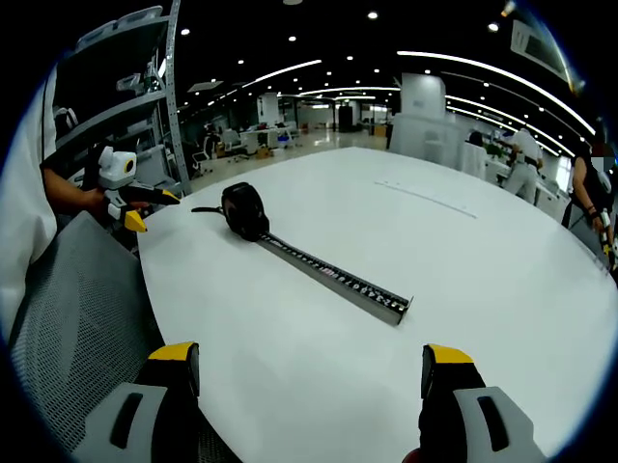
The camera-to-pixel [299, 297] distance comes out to 219 mm.
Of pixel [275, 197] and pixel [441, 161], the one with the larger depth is pixel [441, 161].
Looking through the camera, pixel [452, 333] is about 162 mm away.
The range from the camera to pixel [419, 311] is 191 mm.
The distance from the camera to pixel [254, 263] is 267 mm.
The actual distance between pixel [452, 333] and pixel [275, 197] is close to 423 mm.
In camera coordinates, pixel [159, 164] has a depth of 989 mm.
